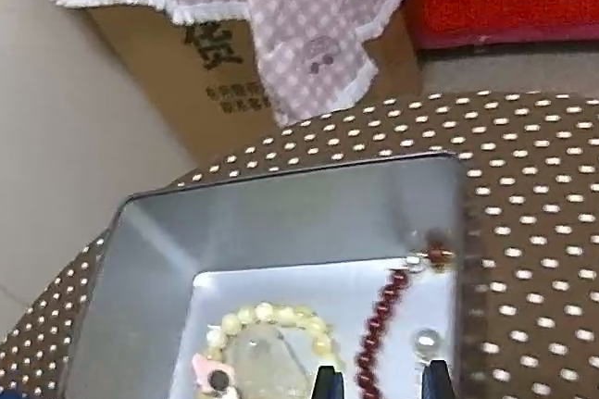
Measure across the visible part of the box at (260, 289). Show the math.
Physical size ≈ 15.2 cm
Edge pixels: (91, 291), (458, 288)
Size in pixels = sqrt((458 - 91)^2 + (291 - 288)^2) = 367 px
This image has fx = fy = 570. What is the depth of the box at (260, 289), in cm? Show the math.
Distance = focal length * physical size / size in pixels = 570 * 15.2 / 367 = 23.6 cm
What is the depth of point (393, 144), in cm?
29.3
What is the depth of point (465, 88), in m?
1.31
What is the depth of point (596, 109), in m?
0.27
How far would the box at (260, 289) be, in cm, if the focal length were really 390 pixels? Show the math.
Distance = focal length * physical size / size in pixels = 390 * 15.2 / 367 = 16.2 cm
